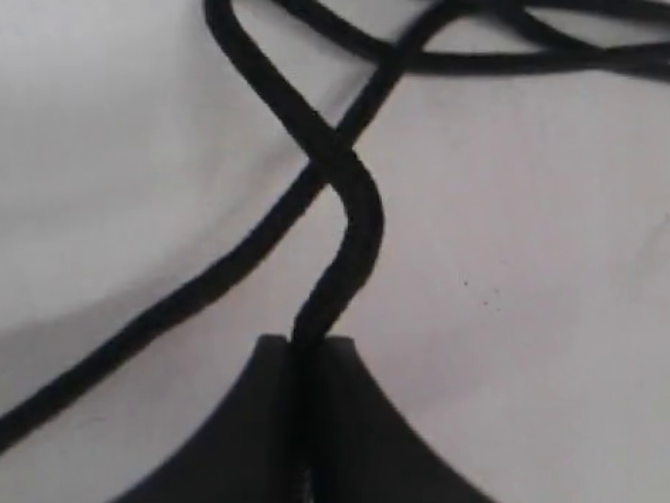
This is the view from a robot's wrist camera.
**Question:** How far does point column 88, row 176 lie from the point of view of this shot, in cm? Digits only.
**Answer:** 17.1

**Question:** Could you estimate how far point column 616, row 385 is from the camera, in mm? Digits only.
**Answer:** 275

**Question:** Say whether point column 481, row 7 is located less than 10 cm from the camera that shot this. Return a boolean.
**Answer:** False

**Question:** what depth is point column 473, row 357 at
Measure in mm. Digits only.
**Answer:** 241

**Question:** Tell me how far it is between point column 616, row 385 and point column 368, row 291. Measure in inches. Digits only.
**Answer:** 4.6

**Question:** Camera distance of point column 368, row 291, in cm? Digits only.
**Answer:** 21.6

